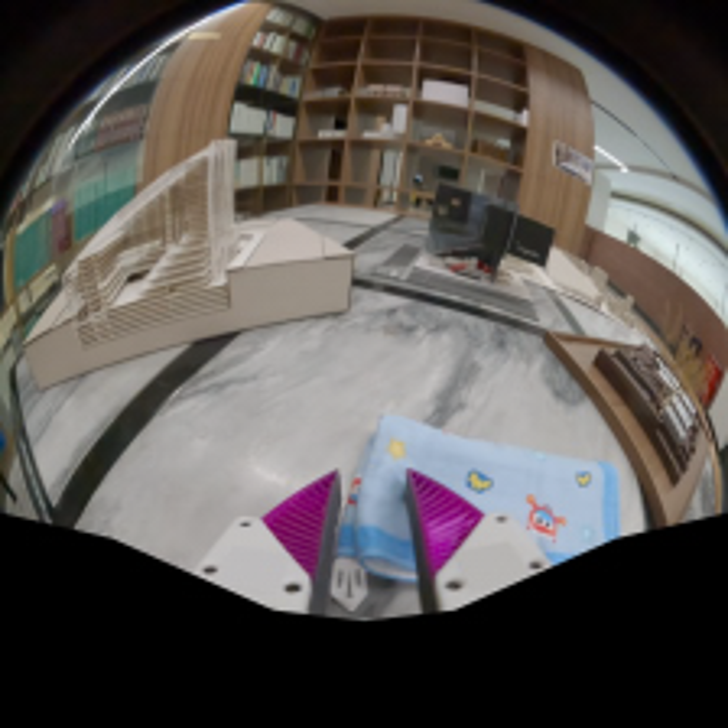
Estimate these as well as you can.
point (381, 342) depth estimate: 359 millimetres
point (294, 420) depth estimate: 243 millimetres
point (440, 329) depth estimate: 404 millimetres
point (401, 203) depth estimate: 2646 millimetres
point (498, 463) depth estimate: 209 millimetres
